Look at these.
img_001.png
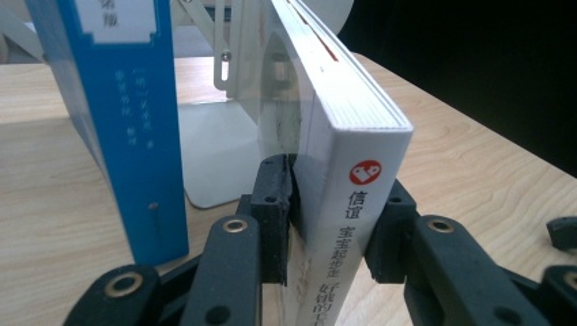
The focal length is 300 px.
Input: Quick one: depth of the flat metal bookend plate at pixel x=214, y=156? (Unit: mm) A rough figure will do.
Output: 236
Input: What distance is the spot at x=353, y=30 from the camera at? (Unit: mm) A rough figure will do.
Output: 1360
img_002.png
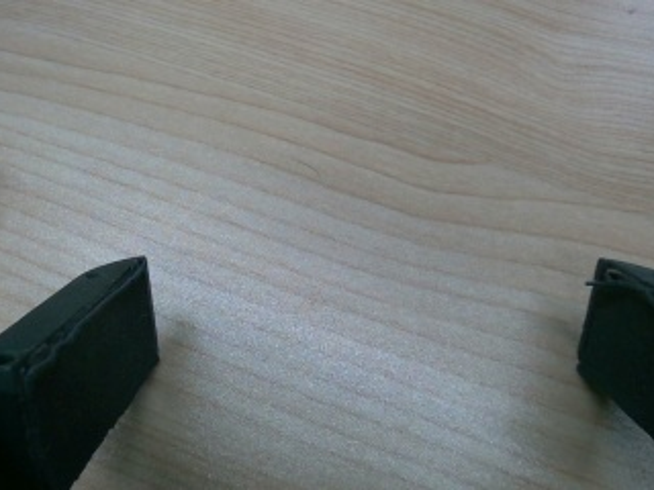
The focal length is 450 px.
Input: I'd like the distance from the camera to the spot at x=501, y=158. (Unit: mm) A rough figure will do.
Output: 119
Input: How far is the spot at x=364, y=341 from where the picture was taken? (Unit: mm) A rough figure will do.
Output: 98
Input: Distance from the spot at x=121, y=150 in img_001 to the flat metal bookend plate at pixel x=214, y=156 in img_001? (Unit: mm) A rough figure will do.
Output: 128
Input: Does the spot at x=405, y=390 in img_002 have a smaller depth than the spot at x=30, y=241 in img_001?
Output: Yep
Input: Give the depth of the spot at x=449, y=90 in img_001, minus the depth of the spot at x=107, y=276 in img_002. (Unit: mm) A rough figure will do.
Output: 982
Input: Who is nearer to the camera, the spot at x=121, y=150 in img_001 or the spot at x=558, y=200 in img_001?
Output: spot at x=121, y=150 in img_001
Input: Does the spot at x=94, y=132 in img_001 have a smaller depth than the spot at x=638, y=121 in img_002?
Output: Yep
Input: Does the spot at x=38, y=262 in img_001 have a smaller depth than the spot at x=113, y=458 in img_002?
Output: Nope
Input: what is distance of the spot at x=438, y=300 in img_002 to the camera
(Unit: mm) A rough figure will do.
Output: 102
